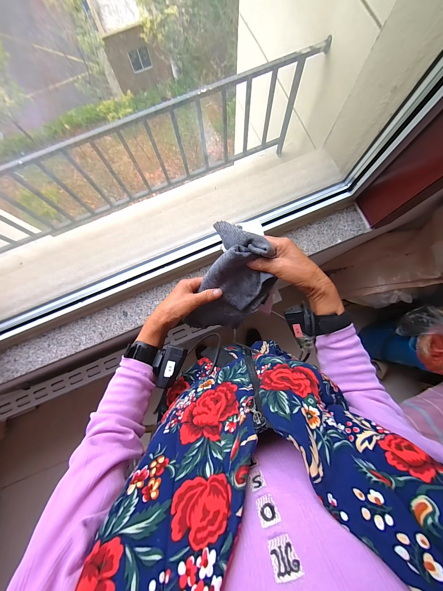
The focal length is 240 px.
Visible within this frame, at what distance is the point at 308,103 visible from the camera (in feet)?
4.083

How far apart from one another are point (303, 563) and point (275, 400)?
9.4cm

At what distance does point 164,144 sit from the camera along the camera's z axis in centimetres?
119.6

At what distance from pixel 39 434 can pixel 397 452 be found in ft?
5.802

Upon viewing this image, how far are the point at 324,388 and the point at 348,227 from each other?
0.602 meters

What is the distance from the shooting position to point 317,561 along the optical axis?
0.469ft

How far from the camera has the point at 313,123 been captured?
1.315m

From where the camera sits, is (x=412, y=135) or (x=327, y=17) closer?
(x=412, y=135)

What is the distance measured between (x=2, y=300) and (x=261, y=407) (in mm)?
854

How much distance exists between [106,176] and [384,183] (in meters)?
1.257

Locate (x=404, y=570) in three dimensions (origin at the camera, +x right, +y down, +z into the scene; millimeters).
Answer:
(96, 144, 129)

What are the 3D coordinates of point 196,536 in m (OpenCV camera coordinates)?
(-0.016, 0.155, 0.158)

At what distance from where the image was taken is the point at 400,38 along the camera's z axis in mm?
451

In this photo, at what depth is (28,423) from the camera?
133.0 centimetres

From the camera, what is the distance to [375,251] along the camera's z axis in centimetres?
98.2

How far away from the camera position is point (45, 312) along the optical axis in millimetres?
677

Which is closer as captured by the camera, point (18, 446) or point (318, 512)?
point (318, 512)

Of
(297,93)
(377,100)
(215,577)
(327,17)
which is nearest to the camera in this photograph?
(215,577)

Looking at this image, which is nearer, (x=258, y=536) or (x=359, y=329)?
(x=258, y=536)

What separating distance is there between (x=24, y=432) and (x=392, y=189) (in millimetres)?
1956

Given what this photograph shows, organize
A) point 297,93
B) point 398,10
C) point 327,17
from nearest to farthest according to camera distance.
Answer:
1. point 398,10
2. point 327,17
3. point 297,93

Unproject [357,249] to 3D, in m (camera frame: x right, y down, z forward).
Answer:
(0.572, -0.194, 1.018)

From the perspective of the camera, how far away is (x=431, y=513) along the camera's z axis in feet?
0.485
